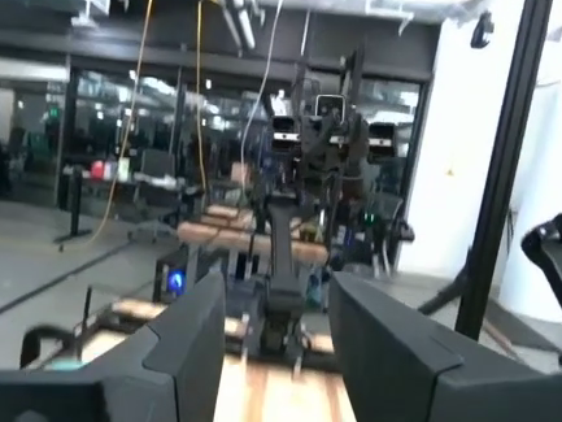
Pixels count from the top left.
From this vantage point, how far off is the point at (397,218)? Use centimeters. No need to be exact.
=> 221 cm
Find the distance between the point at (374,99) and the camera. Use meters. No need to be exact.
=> 5.12 m
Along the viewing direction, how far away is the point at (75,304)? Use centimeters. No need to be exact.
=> 295 cm
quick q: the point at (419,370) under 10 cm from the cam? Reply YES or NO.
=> YES
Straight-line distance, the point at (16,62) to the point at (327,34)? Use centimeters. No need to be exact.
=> 375 cm
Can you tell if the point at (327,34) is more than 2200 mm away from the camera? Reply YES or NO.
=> YES
